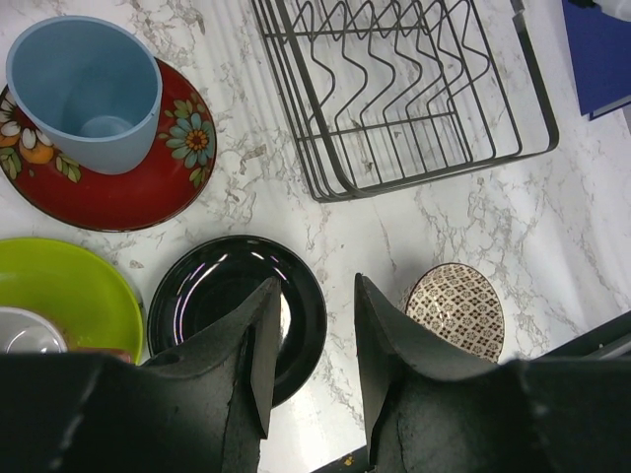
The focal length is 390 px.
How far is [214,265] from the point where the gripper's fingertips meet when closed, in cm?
20.0

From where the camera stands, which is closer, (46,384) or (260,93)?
(46,384)

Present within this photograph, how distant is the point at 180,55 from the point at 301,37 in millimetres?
130

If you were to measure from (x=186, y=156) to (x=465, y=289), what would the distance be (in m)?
0.292

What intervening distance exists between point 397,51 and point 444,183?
168mm

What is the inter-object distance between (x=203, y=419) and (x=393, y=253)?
0.371 meters

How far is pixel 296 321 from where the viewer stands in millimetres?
352

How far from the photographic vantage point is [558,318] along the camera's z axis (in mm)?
494

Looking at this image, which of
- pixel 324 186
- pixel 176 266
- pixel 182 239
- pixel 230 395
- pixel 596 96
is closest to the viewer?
pixel 230 395

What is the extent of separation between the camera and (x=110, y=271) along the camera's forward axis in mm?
294

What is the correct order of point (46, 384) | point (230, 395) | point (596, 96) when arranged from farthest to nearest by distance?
point (596, 96) > point (230, 395) > point (46, 384)

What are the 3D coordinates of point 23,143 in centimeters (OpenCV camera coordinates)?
(-22.6, -7.2, 29.0)

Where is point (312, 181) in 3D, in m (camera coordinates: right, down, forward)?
(-0.009, -0.057, 0.392)

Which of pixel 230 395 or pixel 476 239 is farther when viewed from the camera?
pixel 476 239

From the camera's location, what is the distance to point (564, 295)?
50.6 cm

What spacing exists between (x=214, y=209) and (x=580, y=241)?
49.5 cm

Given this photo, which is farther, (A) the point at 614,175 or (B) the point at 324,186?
(A) the point at 614,175

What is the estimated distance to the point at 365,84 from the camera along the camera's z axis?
43.4 cm

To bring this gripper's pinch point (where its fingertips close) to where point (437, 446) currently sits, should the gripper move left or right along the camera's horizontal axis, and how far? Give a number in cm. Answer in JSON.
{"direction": "right", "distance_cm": 1.8}

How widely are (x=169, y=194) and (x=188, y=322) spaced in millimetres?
109

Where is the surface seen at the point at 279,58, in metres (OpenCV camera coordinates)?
(-0.043, -0.185, 0.396)

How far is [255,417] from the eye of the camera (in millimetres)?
91

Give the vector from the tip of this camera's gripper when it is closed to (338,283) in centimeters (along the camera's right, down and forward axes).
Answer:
(1.9, 2.6, 23.5)

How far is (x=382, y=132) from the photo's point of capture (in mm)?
434

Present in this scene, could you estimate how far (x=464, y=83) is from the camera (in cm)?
49.8

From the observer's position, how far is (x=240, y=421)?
7.4 centimetres

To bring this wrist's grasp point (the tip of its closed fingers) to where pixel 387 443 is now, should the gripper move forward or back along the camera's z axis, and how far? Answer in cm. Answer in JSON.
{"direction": "back", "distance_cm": 7.5}
